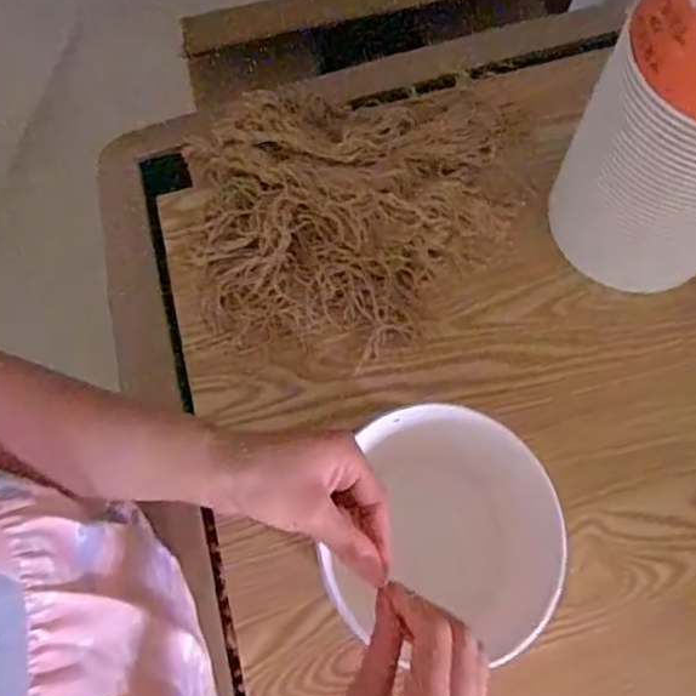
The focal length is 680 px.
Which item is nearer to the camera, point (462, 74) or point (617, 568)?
point (617, 568)

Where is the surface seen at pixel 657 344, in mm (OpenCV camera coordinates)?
(287, -11, 643)

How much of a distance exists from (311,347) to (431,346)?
113mm

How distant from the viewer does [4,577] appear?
1.029 ft

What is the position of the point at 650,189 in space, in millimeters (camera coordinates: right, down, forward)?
(261, -141, 572)

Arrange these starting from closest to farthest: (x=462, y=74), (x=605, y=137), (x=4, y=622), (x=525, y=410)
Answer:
(x=4, y=622) < (x=605, y=137) < (x=525, y=410) < (x=462, y=74)

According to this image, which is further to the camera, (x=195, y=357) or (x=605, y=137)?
(x=195, y=357)

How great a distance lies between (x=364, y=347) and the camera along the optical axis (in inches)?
25.68

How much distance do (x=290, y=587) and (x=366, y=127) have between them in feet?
1.378

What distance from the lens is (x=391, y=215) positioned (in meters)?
0.639

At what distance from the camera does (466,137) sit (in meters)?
0.685

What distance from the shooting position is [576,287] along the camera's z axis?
25.90 inches

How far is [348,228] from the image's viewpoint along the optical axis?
643mm

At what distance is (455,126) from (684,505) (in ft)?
1.325

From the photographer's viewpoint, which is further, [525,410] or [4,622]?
[525,410]

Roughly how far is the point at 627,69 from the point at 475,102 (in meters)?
0.222

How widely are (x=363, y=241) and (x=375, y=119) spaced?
137 millimetres

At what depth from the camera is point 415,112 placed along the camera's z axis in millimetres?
689

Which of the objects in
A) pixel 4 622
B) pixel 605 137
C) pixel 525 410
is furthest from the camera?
pixel 525 410

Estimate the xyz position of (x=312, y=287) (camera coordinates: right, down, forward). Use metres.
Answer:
(-0.034, -0.065, 0.654)

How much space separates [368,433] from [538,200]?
0.328m

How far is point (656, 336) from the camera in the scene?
0.644 metres

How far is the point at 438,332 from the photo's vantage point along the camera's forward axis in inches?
25.68
